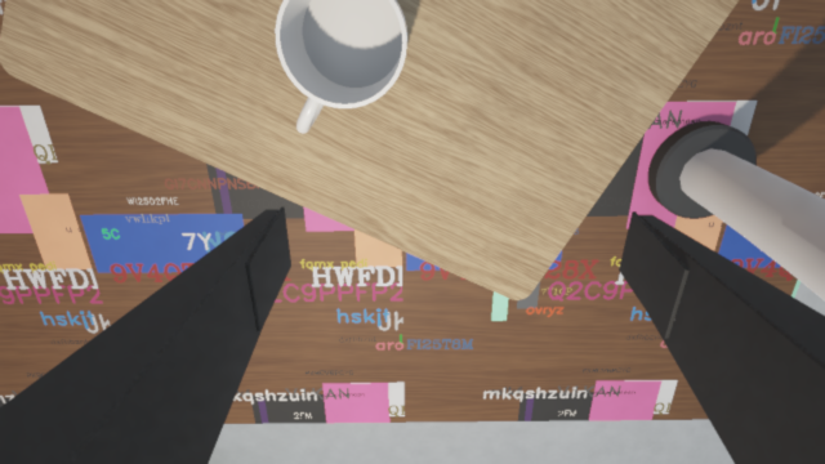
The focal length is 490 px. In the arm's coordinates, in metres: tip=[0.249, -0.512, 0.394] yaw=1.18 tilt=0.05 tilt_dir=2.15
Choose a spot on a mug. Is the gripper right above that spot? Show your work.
Mug: pixel (340, 50)
Spot straight below the gripper: (421, 65)
Offset right in the image: about -0.068 m
Offset up in the image: about 0.012 m
Image right, in the arm's axes = (cos(yaw), sin(yaw)) = (cos(1.18), sin(1.18)) = (0.381, 0.925)
Image up, in the arm's axes = (-sin(yaw), cos(yaw)) = (-0.925, 0.381)
Move = offset right * image right + offset up * image up = -0.068 * (0.381, 0.925) + 0.012 * (-0.925, 0.381) = (-0.037, -0.058) m
Target = tip + move = (0.249, -0.512) + (-0.037, -0.058) = (0.212, -0.570) m
Length of the move = sqrt((-0.037)^2 + (-0.058)^2) = 0.069 m
Lined up (within 0.02 m)? 0.069 >= 0.02, so no
